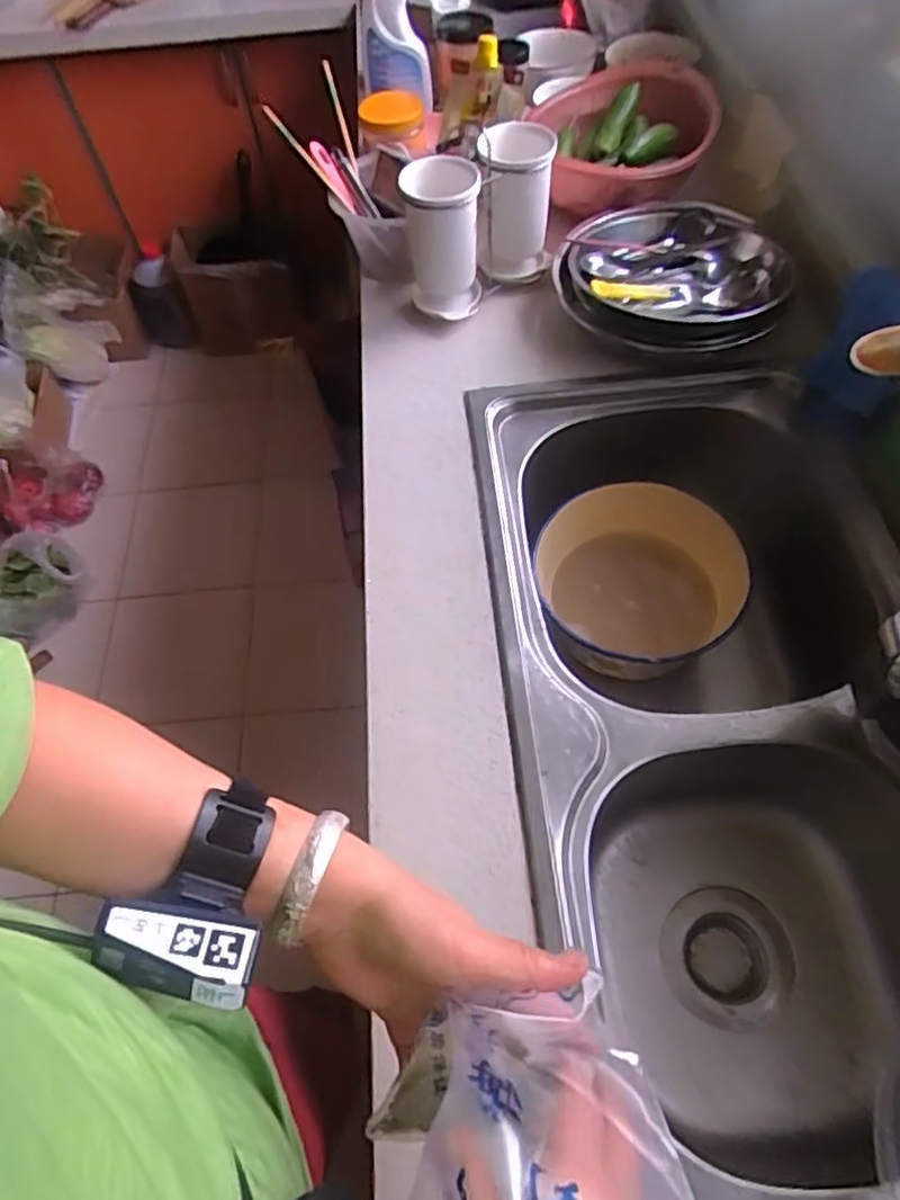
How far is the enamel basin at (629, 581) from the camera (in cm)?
77.0
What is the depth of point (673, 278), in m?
0.786
